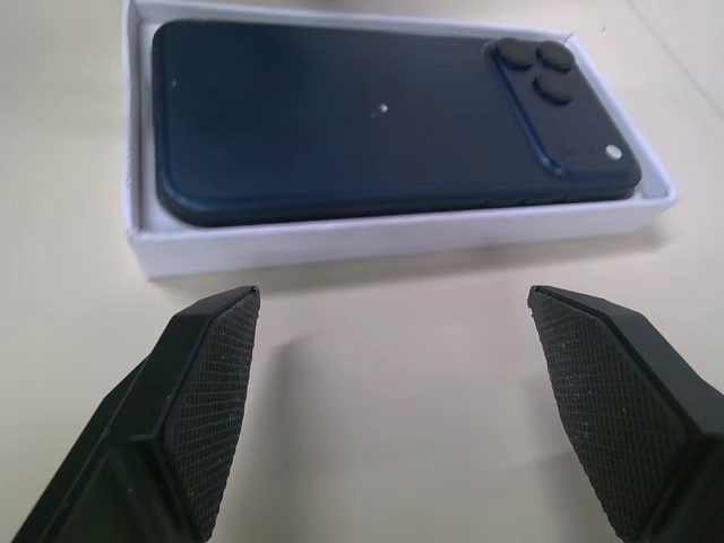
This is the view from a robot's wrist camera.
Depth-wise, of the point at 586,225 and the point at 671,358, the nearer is the point at 671,358.
